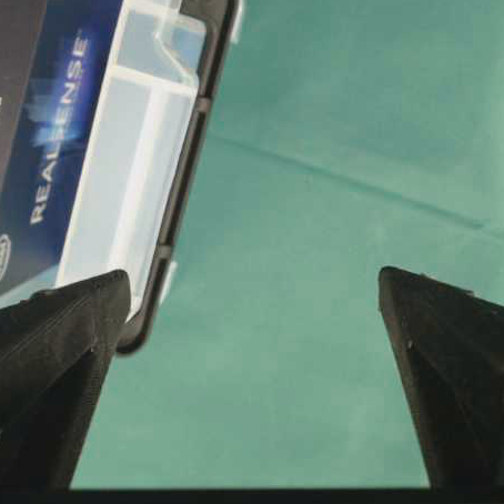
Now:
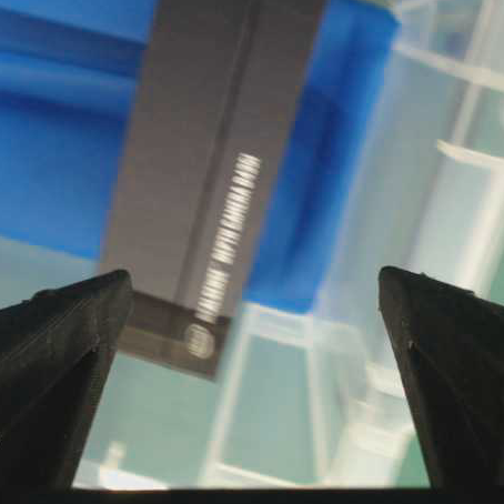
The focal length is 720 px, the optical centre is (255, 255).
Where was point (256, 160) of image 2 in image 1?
[1, 100]
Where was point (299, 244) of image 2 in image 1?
hidden
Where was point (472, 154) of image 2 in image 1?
[126, 71]
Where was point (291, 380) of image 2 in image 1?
hidden
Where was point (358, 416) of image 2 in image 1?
hidden
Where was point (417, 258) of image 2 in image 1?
[86, 166]
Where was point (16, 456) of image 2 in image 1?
on the gripper
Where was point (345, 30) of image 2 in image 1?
hidden
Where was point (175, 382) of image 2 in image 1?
hidden
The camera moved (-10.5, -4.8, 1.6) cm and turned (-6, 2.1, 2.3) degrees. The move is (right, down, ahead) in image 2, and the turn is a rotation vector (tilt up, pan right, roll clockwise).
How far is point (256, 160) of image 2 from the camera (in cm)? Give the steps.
In image 1: (1, 100)
Lens distortion: small
Without the rotation = (1, 100) rotated by (6, -2.1, -2.3) degrees = (-45, 28)
Disparity in x = -45 − 256 = -301 px
Pixels from centre = -45 − 255 = -300 px
Depth = (focal length × move right − pixels from centre × move ahead) / disparity = (720 × (-10.5) − (-300) × 1.6) / (-301) = (-7560 − (-480)) / (-301) = -7080 / (-301) = 23.5 cm
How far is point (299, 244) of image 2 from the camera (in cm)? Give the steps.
In image 1: hidden, so can't triangulate
Estimated depth ≈ 34.1 cm
